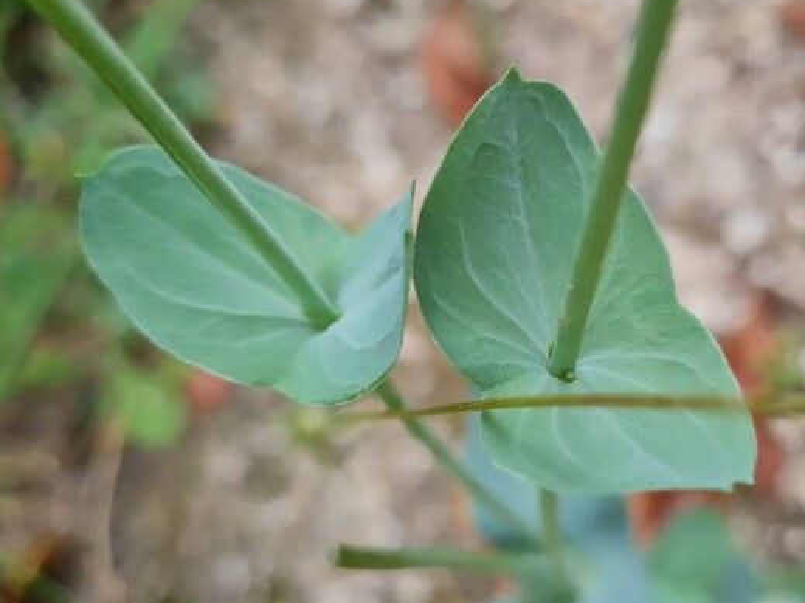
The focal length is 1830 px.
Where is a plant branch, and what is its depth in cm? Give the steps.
Pixel: (435, 560)
Endpoints: (332, 557), (538, 565)
Size in the image = √((538 - 332)² + (565 - 557)²) = 206 px
Actual size ≈ 2.2 cm
Distance from the camera = focal length × actual size / size in the image = 1830 × 2.2 / 206 = 19.5 cm
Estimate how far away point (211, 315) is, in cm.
17.9
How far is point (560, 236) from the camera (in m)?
0.171
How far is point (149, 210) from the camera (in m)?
0.176
